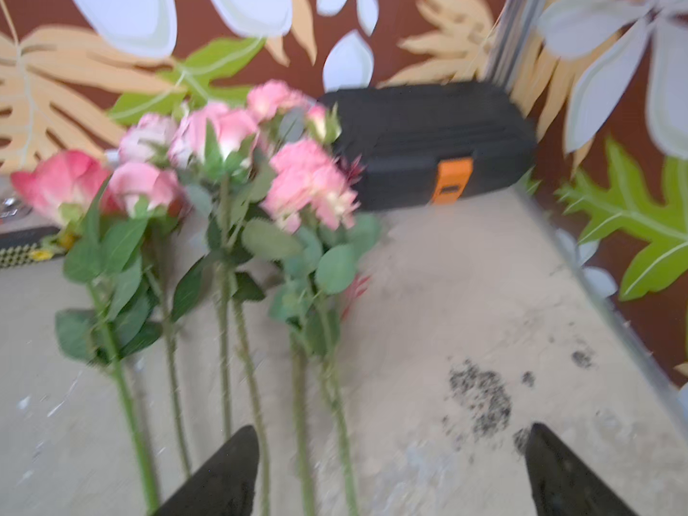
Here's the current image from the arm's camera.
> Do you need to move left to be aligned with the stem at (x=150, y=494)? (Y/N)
Y
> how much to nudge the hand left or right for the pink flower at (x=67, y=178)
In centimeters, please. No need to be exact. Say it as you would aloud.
Left by twenty-seven centimetres
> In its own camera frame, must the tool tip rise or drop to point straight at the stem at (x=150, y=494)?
Down
